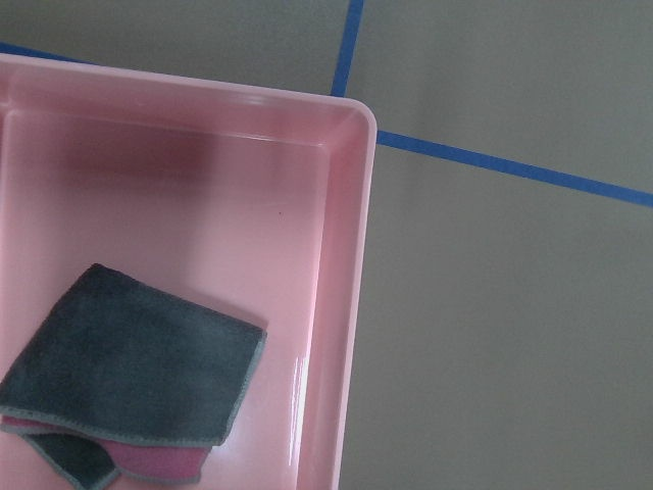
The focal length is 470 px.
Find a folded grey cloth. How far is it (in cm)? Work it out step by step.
Pixel: (133, 372)
Opposite edges: (23, 350), (229, 432)
Apparent size = sqrt((229 - 23)^2 + (432 - 350)^2) = 222 px
Actual size: about 14.8 cm
Distance = focal length * actual size / apparent size = 470 * 14.8 / 222 = 31.3 cm
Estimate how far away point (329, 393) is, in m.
0.28
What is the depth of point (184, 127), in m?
0.32
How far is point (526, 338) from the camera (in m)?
0.37
